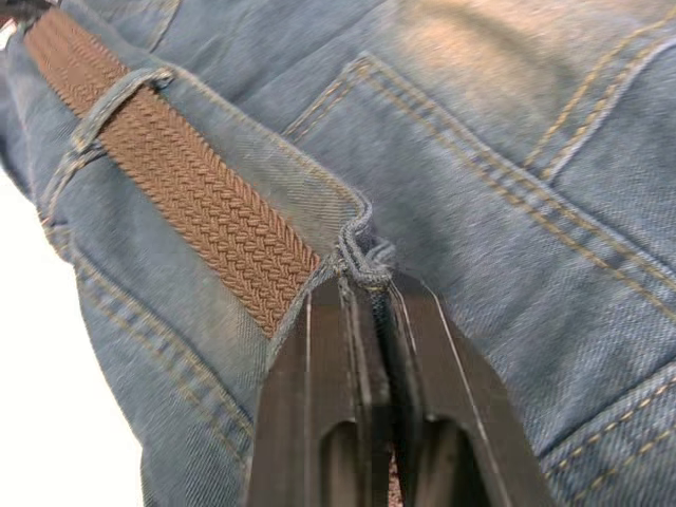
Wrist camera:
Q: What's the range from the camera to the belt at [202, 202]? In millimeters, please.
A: Its depth is about 118 millimeters.
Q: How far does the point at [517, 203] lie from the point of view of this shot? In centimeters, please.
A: It's about 11 centimeters away.
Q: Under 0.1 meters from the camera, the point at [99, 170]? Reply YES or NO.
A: NO
